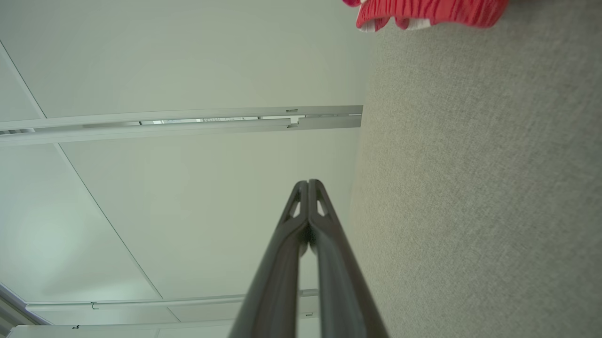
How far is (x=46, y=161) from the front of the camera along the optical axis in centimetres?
74.0

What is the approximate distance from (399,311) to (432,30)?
304 millimetres

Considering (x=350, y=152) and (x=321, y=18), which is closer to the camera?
(x=321, y=18)

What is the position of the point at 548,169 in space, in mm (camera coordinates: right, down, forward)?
(125, 1, 113)

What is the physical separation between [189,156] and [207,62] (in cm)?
31.5

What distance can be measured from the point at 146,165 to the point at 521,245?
933 millimetres

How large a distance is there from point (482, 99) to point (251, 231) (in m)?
0.96

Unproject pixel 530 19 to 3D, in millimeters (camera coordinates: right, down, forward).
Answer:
(120, -78, 114)

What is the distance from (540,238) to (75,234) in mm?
1351

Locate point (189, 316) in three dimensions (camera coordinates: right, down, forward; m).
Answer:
(-0.647, 0.868, 1.318)

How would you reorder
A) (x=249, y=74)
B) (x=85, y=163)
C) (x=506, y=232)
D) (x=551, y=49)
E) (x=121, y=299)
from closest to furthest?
(x=551, y=49) → (x=506, y=232) → (x=249, y=74) → (x=85, y=163) → (x=121, y=299)

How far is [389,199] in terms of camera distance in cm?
28.9

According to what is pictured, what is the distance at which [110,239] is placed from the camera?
3.104ft

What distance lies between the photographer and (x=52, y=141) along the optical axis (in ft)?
2.30

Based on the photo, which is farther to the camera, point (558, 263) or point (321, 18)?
point (321, 18)

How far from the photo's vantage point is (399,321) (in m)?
0.28

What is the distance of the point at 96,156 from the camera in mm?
756

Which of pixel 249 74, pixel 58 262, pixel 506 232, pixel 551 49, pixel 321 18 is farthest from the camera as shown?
pixel 58 262

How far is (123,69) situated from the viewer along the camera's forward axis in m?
0.64

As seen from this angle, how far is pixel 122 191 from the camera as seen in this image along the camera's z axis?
32.77 inches

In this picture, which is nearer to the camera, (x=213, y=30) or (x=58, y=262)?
(x=213, y=30)

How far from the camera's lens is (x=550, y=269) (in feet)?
0.37

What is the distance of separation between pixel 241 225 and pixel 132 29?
29.12 inches
